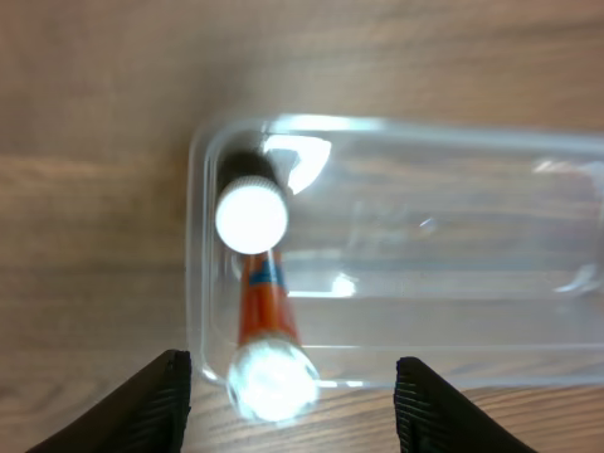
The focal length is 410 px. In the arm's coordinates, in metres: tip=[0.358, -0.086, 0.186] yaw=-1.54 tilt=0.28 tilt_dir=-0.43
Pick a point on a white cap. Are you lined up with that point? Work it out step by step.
White cap: pixel (252, 205)
Going straight down, the gripper lands at: (255, 219)
Gap right in the image: about -0.005 m
Gap up in the image: about 0.027 m
Image right, in the arm's axes = (cos(yaw), sin(yaw)) = (cos(-1.54), sin(-1.54)) = (0.031, -1.000)
Image up, in the arm's axes = (-sin(yaw), cos(yaw)) = (1.000, 0.031)
Move = gap right * image right + gap up * image up = -0.005 * (0.031, -1.000) + 0.027 * (1.000, 0.031) = (0.027, 0.006) m
Goal = tip + move = (0.358, -0.086) + (0.027, 0.006) = (0.385, -0.080) m
Distance to move = sqrt(0.027^2 + 0.006^2) = 0.028 m
Lined up (within 0.02 m)? 0.028 >= 0.02, so no
